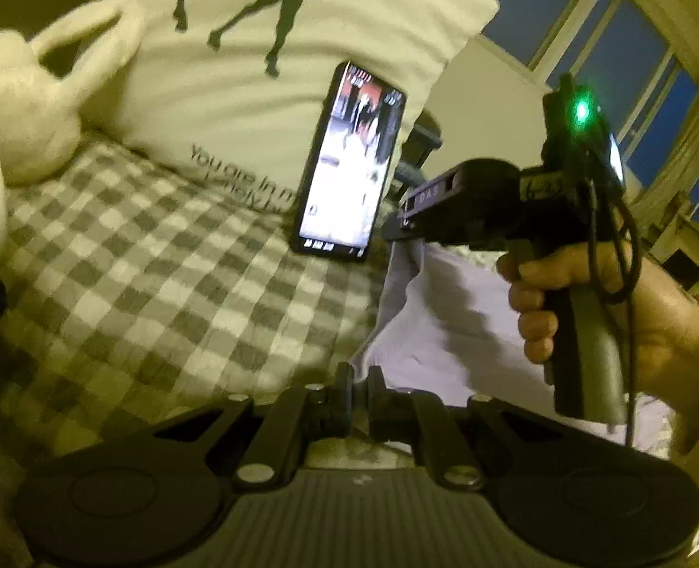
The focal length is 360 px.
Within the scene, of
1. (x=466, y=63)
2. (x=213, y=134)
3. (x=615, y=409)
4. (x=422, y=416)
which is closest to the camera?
(x=422, y=416)

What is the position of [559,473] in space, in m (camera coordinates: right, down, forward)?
(0.040, 0.037, 0.052)

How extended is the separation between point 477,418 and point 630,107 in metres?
2.553

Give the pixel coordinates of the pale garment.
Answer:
(452,323)

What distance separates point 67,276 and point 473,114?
78.15 inches

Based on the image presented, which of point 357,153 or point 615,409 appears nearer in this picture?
point 615,409

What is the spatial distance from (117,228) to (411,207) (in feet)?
0.589

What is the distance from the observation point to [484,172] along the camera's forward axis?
0.164 meters

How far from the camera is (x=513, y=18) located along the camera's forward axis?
137.2 cm

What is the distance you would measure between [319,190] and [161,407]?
17.9 cm

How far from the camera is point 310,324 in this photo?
19.4cm

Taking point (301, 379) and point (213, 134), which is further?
point (213, 134)

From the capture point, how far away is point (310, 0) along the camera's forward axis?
19.7 centimetres

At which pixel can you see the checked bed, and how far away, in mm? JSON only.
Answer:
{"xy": [135, 304], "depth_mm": 144}

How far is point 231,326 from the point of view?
0.165 meters

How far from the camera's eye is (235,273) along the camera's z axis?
0.196 m

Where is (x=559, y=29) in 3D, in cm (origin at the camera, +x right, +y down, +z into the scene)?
(117.2, -144.9, 133.5)

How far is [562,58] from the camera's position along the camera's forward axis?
1.448 metres

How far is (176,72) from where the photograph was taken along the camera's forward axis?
19.7cm
